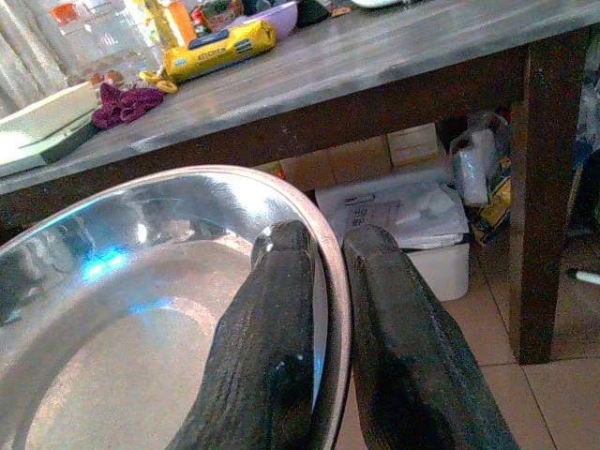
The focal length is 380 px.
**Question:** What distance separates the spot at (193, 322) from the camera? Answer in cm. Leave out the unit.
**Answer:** 14.8

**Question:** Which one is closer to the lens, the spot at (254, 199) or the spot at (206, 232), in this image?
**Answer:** spot at (254, 199)

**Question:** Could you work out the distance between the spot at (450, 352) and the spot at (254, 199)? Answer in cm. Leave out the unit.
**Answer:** 10.0

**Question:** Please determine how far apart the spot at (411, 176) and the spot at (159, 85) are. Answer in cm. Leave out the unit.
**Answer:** 65.7

